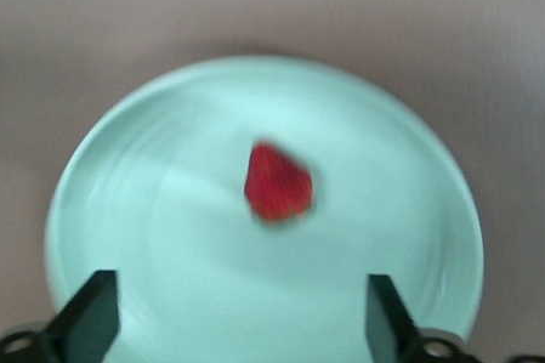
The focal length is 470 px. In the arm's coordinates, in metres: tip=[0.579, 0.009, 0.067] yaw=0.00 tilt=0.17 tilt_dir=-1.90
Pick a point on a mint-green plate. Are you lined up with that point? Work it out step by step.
Mint-green plate: at (242, 312)
Spot straight below the gripper: (259, 215)
Error right in the picture ≈ -0.011 m
Error up in the picture ≈ -0.056 m
Picture right, in the arm's axes = (cos(yaw), sin(yaw)) = (cos(0.00), sin(0.00)) = (1.000, 0.000)
Picture up, in the arm's axes = (-sin(yaw), cos(yaw)) = (0.000, 1.000)
Move = error right * picture right + error up * picture up = -0.011 * (1.000, 0.000) + (-0.056) * (0.000, 1.000) = (-0.011, -0.056) m
Goal = tip + move = (0.579, 0.009) + (-0.011, -0.056) = (0.568, -0.047) m
Distance to move = sqrt((-0.011)^2 + (-0.056)^2) = 0.057 m
Lined up (within 0.02 m)? 0.057 >= 0.02, so no
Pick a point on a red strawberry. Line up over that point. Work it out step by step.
Red strawberry: at (277, 188)
Spot straight below the gripper: (259, 215)
Error right in the picture ≈ 0.011 m
Error up in the picture ≈ 0.026 m
Picture right, in the arm's axes = (cos(yaw), sin(yaw)) = (cos(0.00), sin(0.00)) = (1.000, 0.000)
Picture up, in the arm's axes = (-sin(yaw), cos(yaw)) = (0.000, 1.000)
Move = error right * picture right + error up * picture up = 0.011 * (1.000, 0.000) + 0.026 * (0.000, 1.000) = (0.011, 0.026) m
Goal = tip + move = (0.579, 0.009) + (0.011, 0.026) = (0.590, 0.035) m
Distance to move = sqrt(0.011^2 + 0.026^2) = 0.028 m
Already lined up (within 0.02 m)? 0.028 >= 0.02, so no
